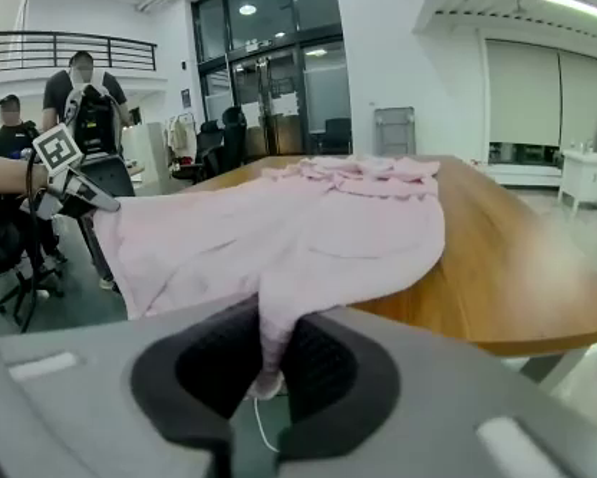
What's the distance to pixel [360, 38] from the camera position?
104.6in.
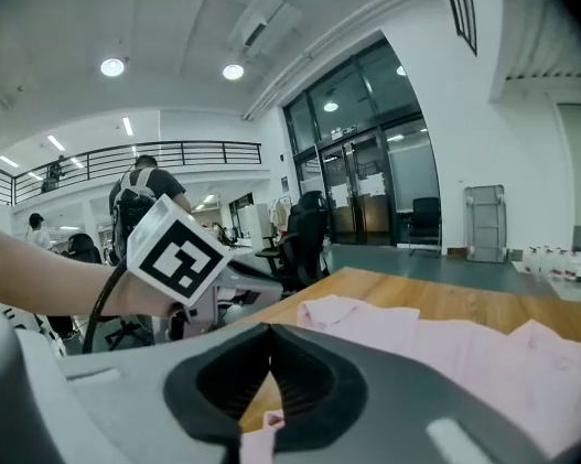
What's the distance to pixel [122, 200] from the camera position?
25.7in.
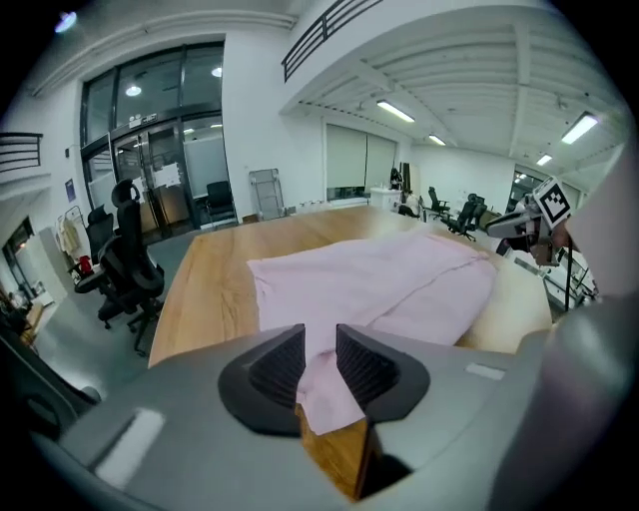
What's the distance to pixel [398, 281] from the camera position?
11.4in.
